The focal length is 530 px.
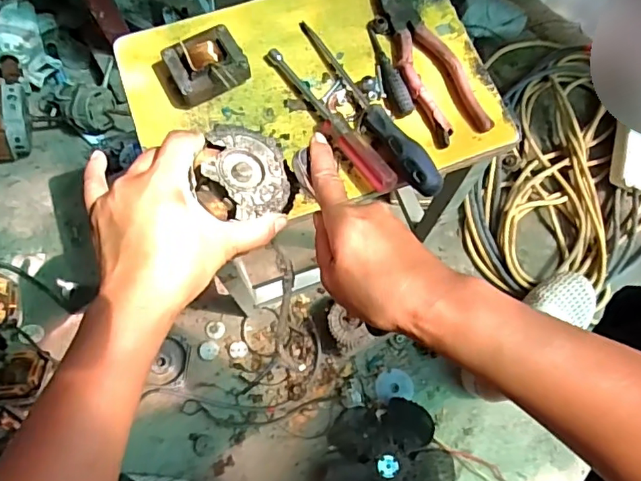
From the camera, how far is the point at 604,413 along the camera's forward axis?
277 mm

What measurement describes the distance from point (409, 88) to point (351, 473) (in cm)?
56.3

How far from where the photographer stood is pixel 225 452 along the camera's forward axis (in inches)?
31.91

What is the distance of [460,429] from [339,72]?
1.948ft

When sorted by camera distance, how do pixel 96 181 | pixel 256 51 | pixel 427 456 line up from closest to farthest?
1. pixel 96 181
2. pixel 256 51
3. pixel 427 456

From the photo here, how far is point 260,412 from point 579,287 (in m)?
0.537

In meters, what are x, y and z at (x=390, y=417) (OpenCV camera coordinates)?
(0.106, 0.266, 0.794)

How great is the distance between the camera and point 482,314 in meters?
0.308

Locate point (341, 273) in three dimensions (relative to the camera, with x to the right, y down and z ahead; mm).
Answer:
(14, 22, 344)

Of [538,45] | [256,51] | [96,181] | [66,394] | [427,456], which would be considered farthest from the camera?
[538,45]

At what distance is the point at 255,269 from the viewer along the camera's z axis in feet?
2.964

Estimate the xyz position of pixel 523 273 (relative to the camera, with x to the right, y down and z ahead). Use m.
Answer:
(0.334, 0.055, 0.864)

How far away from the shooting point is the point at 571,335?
0.303 meters

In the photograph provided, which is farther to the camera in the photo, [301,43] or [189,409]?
[189,409]

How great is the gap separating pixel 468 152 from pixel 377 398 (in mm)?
478

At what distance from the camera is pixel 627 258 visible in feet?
2.904

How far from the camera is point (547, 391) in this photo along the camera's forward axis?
0.290 m

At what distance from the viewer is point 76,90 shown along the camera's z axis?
0.897m

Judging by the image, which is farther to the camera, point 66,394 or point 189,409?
point 189,409

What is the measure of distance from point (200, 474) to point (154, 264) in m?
0.584

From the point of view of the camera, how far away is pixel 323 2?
0.527 metres

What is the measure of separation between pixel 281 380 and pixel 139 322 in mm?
559

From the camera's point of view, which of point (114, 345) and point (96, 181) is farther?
point (96, 181)
